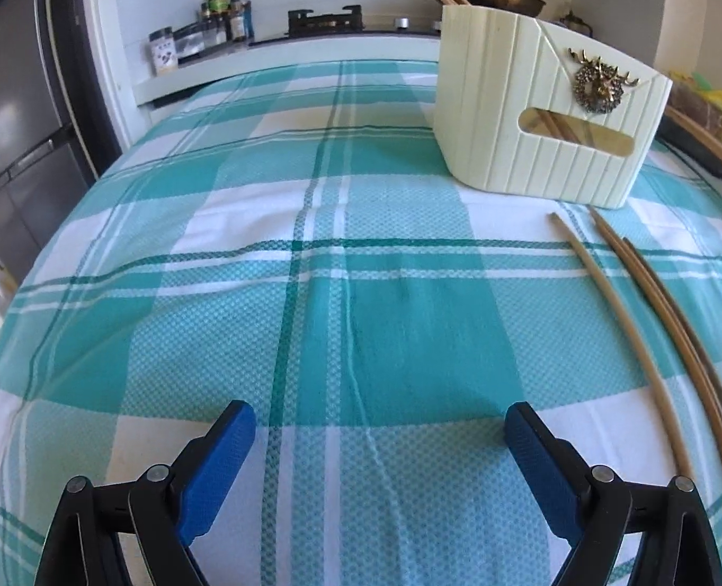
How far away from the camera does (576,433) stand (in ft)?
0.324

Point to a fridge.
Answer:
(5,123)

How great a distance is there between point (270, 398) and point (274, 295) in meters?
0.050

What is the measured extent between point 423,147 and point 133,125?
2.085 feet

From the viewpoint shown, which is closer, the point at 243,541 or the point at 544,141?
the point at 243,541

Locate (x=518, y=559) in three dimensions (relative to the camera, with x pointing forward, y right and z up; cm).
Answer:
(7.2, 5.1, -8.8)

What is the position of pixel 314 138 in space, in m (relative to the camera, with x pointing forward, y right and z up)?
(0.261, -0.041, 0.135)

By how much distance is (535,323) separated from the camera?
0.133 metres

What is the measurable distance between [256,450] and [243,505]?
0.84 inches

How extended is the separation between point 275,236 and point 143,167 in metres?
0.227

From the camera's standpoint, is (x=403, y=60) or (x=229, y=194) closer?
(x=229, y=194)

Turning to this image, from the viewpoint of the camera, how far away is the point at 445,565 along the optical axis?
74mm

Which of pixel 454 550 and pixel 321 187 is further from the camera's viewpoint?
pixel 321 187

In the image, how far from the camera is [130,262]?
6.71 inches

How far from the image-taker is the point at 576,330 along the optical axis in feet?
0.424

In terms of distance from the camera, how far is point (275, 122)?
0.979 ft

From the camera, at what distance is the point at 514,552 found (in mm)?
74

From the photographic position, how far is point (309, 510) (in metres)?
0.089

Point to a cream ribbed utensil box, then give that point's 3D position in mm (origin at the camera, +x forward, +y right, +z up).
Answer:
(550, 102), at (144, 108, 114)

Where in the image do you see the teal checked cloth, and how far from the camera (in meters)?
(328,293), 0.147 meters
